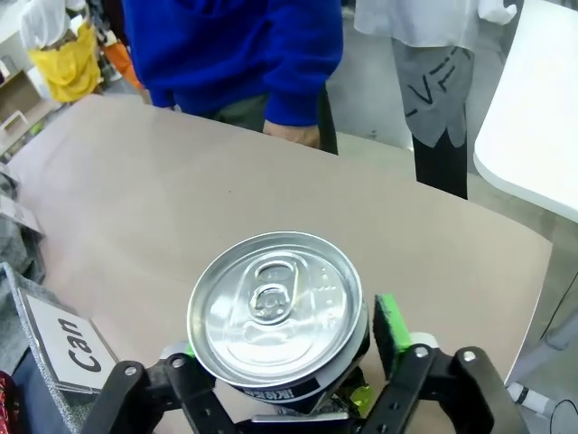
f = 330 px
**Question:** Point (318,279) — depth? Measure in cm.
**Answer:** 10.8 cm.

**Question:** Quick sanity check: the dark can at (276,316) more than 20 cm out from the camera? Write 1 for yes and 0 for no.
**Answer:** 0

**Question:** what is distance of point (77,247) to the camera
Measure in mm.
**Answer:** Roughly 354 mm from the viewpoint.

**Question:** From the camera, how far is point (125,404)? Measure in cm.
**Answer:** I'd estimate 7.4 cm.

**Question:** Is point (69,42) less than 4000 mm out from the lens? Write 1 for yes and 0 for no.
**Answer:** 1

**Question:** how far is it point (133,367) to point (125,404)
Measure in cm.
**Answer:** 1.8 cm or so.

